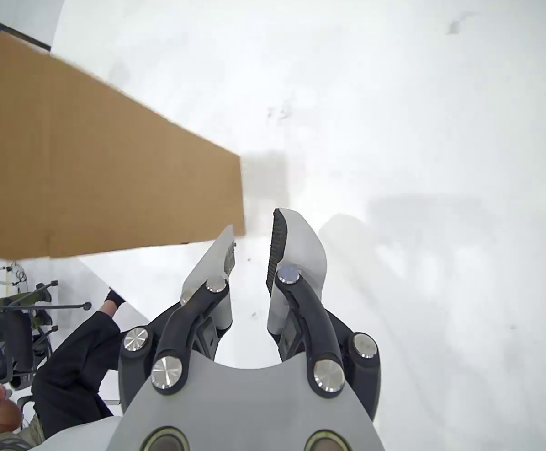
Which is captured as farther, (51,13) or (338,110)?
(51,13)

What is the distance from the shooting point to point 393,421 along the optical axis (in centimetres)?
17.0

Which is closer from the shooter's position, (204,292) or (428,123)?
(204,292)

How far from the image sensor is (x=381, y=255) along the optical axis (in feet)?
0.568

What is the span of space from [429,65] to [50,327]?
267.3 centimetres

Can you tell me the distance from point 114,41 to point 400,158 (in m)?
0.437

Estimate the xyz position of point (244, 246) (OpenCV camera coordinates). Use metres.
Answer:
(-0.033, 0.023, 0.221)

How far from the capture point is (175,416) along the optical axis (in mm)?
48

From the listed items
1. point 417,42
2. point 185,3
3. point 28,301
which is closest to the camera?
point 417,42

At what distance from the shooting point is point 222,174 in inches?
7.40

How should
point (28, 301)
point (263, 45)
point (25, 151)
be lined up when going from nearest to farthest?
point (25, 151)
point (263, 45)
point (28, 301)

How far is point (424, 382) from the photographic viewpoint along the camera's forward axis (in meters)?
0.162

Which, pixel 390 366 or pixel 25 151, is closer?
pixel 25 151

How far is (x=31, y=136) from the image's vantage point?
0.066 meters

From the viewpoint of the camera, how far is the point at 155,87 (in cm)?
26.7

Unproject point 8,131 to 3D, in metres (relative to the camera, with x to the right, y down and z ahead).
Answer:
(-0.087, -0.031, 0.059)

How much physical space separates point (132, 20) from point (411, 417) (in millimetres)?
558

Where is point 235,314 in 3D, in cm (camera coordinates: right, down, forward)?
(-4.4, 9.4, 22.7)

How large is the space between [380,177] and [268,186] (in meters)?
0.096

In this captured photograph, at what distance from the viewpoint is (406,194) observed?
0.165 m

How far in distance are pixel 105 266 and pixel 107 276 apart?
0.055ft

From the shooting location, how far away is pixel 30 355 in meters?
1.225

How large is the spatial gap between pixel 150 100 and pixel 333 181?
0.262m
